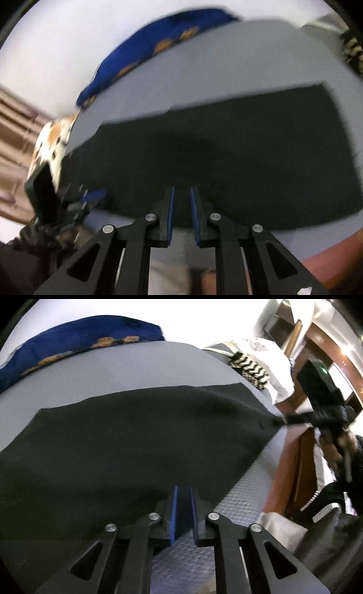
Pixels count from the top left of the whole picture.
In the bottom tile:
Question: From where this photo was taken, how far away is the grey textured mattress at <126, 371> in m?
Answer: 0.247

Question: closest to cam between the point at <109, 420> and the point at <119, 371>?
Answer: point at <109, 420>

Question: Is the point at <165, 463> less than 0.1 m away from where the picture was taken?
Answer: no

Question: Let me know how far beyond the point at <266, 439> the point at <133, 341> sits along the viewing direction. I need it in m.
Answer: 0.086

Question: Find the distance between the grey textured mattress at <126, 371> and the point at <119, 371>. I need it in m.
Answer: 0.017

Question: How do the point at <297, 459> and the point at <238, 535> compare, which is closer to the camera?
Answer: point at <238, 535>

